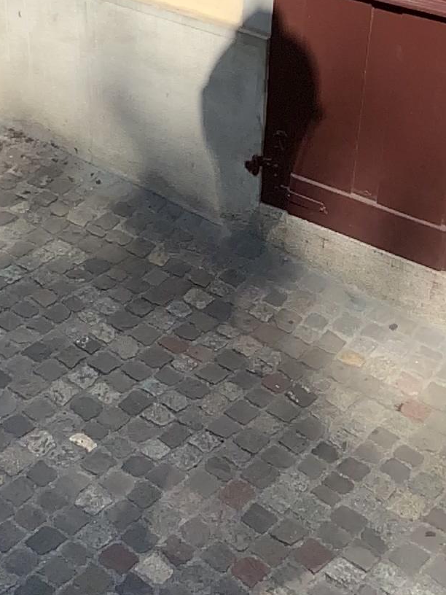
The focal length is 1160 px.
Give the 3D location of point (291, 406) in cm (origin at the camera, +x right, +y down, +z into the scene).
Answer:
(23, 37, 403)

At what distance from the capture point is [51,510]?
3567 millimetres

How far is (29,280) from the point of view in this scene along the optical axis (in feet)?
14.6

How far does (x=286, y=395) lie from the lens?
4073mm

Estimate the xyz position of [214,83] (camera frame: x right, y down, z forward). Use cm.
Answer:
(-3, -82, 444)

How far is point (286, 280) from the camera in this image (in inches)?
180

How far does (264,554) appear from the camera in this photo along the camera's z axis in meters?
3.50

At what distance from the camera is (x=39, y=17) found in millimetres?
4866

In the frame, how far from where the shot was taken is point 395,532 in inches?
142

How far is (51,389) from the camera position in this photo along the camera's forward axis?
3996 millimetres

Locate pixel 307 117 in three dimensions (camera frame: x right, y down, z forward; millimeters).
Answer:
(311, -665, 4280)

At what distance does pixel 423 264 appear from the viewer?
4.27 m
